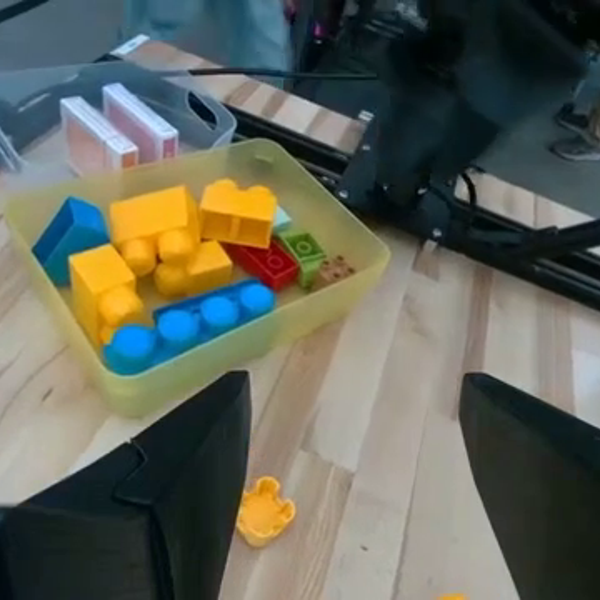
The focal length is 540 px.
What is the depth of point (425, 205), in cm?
58.2
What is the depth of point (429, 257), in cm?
58.0
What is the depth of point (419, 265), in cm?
56.7
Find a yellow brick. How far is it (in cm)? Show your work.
Location: (237, 209)
Endpoints: (200, 205), (272, 219)
Span in the image = √((272 − 200)² + (219 − 205)²) = 73 px
Real span ≈ 6.2 cm
Depth = focal length × real span / span in the image = 540 × 6.2 / 73 = 45.9 cm
